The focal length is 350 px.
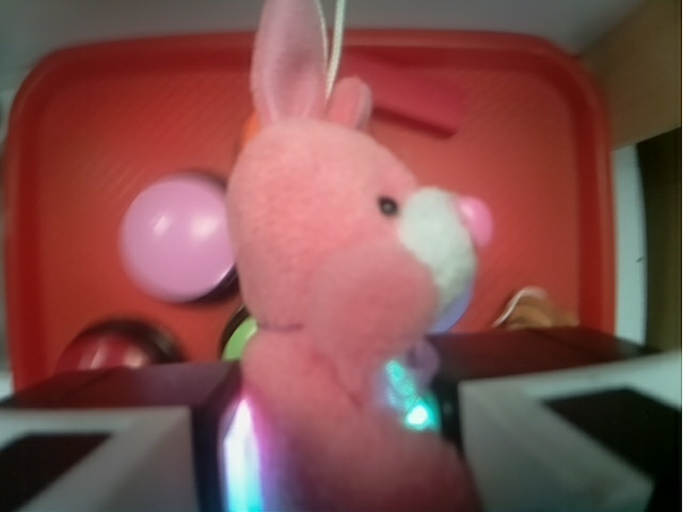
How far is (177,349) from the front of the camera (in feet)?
0.755

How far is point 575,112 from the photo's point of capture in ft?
0.757

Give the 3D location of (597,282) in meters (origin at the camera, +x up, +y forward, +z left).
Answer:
(-0.014, 0.224, -0.183)

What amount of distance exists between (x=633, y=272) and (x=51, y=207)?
0.418 metres

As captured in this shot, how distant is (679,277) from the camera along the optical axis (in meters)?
0.228

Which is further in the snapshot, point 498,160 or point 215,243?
point 498,160

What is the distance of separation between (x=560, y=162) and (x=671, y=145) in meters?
0.091

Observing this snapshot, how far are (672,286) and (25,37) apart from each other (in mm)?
488

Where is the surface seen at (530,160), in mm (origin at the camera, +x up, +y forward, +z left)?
(69, 235, -142)

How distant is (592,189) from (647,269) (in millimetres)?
83

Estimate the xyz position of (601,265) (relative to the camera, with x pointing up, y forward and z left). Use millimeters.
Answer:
(-3, 222, -184)

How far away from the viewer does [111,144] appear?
23.0 cm

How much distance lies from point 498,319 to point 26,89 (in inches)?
14.00

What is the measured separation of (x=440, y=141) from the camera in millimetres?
233

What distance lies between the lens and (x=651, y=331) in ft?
0.795

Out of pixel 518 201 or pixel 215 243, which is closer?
pixel 215 243

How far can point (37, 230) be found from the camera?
22.9 centimetres

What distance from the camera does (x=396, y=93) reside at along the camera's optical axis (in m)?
0.221

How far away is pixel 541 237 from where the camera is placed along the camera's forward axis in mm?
236

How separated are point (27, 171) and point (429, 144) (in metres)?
0.276
